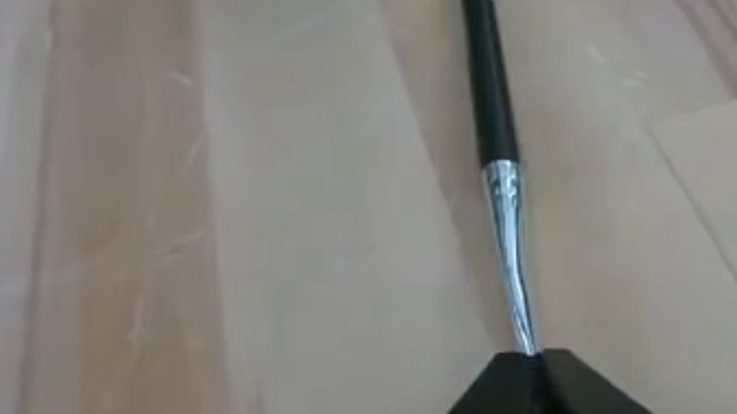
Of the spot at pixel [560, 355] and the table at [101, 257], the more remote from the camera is the table at [101, 257].
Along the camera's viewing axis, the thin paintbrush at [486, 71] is 5.7 in out.
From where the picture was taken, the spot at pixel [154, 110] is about 6.4 in away.
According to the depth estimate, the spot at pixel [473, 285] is 4.7 in from the camera.
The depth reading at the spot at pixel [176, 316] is 5.0 in.
